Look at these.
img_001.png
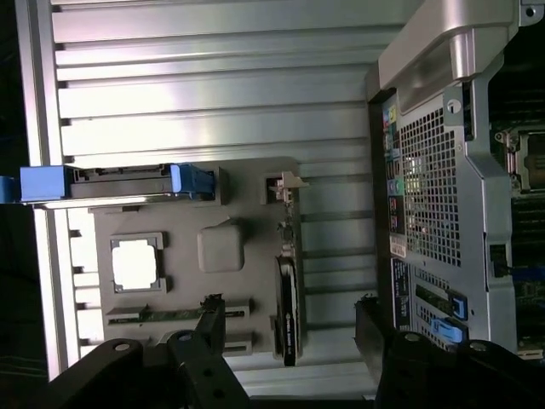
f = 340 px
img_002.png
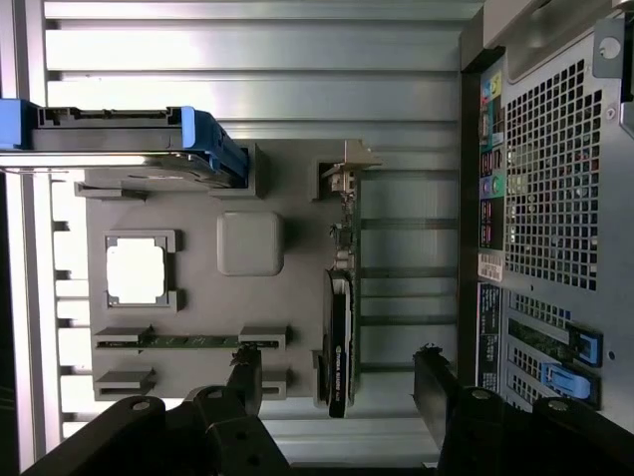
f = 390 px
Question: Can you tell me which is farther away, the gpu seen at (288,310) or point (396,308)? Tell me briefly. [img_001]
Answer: Point (396,308) is further.

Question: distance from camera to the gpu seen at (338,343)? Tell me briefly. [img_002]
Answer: The camera is 24.2 cm from the gpu seen at (338,343).

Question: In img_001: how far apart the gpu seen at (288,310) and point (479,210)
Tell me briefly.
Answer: Straight line: 16.4 cm.

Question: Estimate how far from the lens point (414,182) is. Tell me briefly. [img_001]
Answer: Close to 28.6 cm.

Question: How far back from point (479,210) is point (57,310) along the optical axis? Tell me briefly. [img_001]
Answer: I'd say 16.3 cm.

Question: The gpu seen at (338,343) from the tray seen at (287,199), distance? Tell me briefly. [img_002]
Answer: About 12.5 cm apart.

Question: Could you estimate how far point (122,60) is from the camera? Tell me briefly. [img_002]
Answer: Its depth is about 31.3 cm.

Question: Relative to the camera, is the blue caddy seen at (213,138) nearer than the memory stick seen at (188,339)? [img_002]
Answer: Yes.

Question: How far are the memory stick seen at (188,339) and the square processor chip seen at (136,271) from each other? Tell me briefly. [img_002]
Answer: roughly 6.6 cm

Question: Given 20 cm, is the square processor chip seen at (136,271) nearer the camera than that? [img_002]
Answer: No.

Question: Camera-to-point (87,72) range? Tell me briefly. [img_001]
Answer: Around 35.7 cm.

